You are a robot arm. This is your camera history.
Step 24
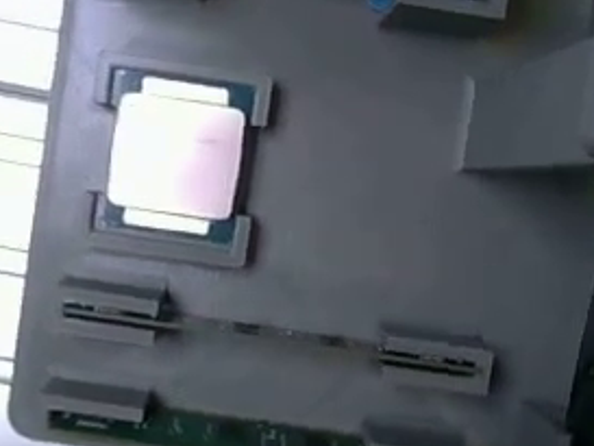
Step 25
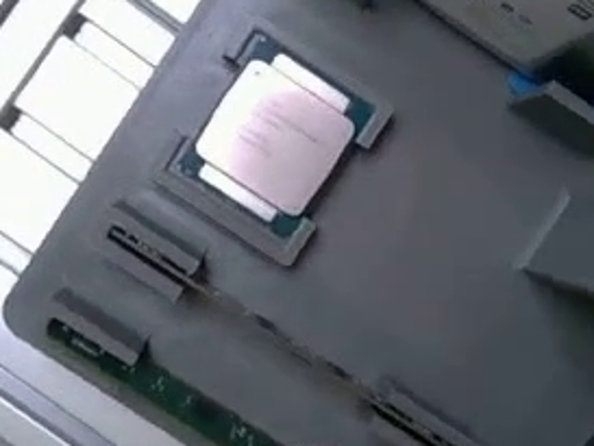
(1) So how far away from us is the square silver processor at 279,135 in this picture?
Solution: approximately 28.3 cm
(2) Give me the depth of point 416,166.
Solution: approximately 30.2 cm
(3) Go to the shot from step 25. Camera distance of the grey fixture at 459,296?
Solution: approximately 30.5 cm
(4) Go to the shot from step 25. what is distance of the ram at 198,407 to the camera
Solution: approximately 28.6 cm
